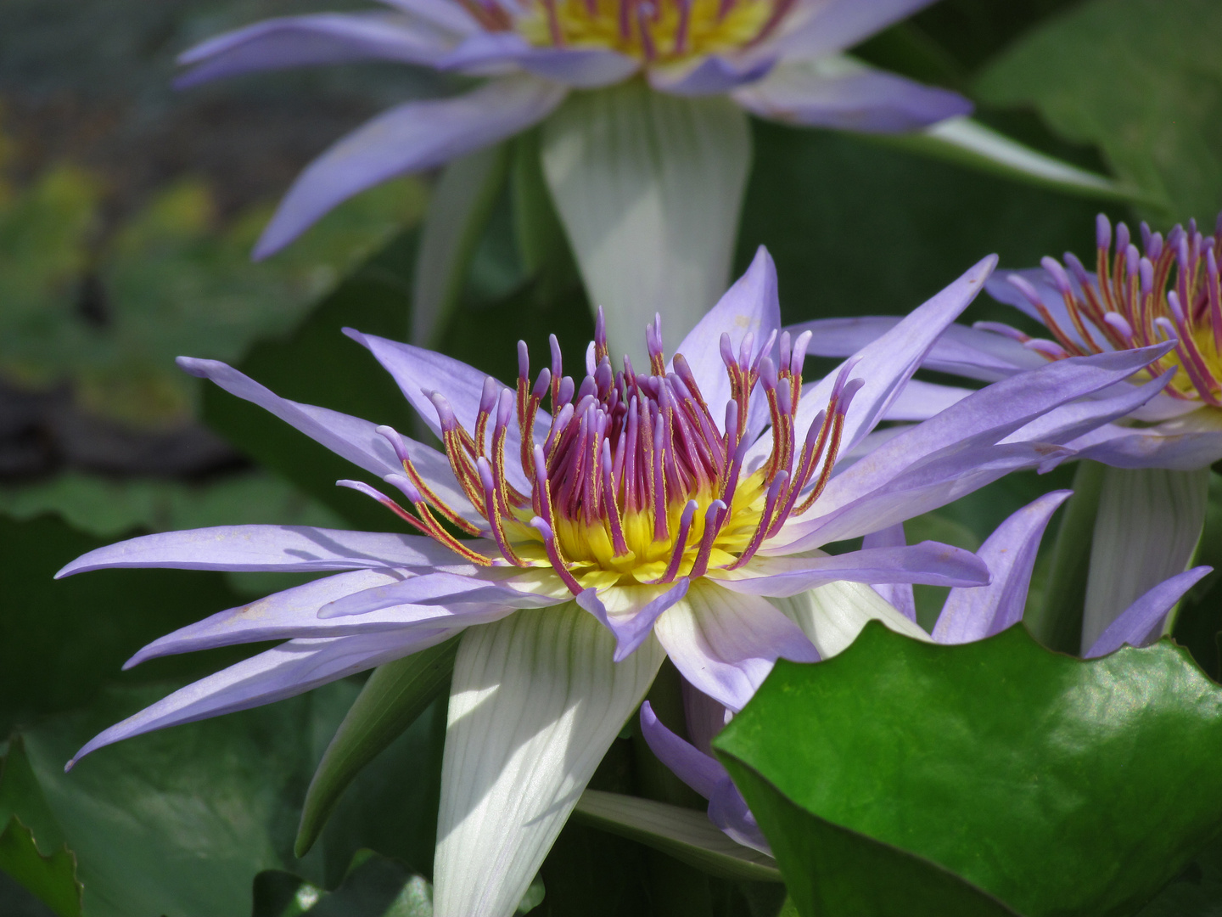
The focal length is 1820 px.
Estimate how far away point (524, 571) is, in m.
0.20
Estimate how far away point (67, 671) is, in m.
0.26
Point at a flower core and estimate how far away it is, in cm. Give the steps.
Position in the image: (632, 464)
Opposite edges: (350, 483), (838, 435)
Apparent size = √((838 - 350)² + (483 - 435)²) = 490 px
Real size ≈ 5.3 cm
Distance from the camera = focal length · real size / apparent size = 1820 · 5.3 / 490 = 19.7 cm
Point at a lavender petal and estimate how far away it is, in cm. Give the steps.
Position in the image: (266, 681)
Opposite edges: (69, 762), (453, 630)
Apparent size = √((453 - 69)² + (762 - 630)²) = 406 px
Real size ≈ 4.1 cm
Distance from the camera = focal length · real size / apparent size = 1820 · 4.1 / 406 = 18.4 cm
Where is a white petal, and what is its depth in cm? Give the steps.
Position in the image: (647, 203)
Opposite edges: (636, 81), (646, 364)
Apparent size = √((646 - 636)² + (364 - 81)²) = 283 px
Real size ≈ 4.4 cm
Distance from the camera = focal length · real size / apparent size = 1820 · 4.4 / 283 = 28.3 cm
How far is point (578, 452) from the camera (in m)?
0.20
